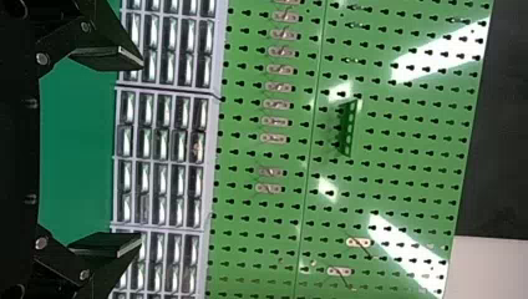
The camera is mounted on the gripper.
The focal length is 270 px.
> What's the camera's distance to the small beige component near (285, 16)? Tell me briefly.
30.1 inches, roughly.
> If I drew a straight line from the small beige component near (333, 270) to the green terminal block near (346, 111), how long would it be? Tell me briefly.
19.6 inches or so.
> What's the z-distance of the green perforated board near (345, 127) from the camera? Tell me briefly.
30.8 inches, roughly.
